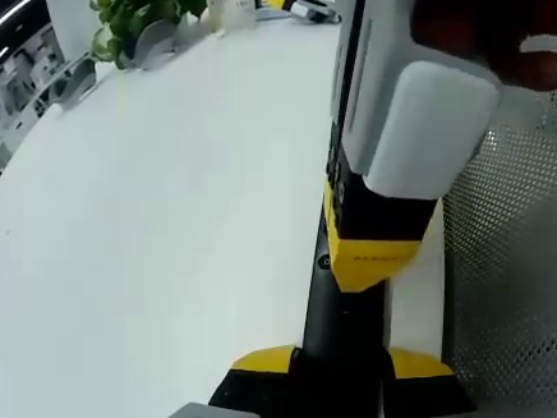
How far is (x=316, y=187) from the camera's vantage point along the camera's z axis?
0.586 feet

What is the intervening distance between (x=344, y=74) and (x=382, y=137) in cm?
4.2

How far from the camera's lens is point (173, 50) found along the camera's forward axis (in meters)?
0.461

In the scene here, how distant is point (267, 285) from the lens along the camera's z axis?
0.480ft

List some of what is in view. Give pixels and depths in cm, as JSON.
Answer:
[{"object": "black remote control", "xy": [339, 358], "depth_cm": 9.5}, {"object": "white table", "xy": [151, 243], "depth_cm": 18.3}]

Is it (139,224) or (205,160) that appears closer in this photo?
(139,224)

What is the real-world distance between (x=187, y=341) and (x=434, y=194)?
146 mm

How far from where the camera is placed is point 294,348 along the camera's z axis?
3.88 inches

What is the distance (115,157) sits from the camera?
0.267 m

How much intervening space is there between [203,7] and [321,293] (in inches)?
25.41

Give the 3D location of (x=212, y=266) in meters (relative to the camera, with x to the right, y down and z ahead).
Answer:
(-0.042, 0.034, 0.161)

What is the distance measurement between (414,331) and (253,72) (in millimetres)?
322

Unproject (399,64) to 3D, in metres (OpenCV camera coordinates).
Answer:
(0.018, -0.023, 0.035)

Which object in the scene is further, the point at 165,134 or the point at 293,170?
the point at 165,134

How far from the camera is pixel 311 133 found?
8.42 inches

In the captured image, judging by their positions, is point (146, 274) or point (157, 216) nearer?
point (146, 274)

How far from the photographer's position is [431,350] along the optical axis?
0.104 m

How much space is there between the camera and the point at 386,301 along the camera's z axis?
0.125 meters
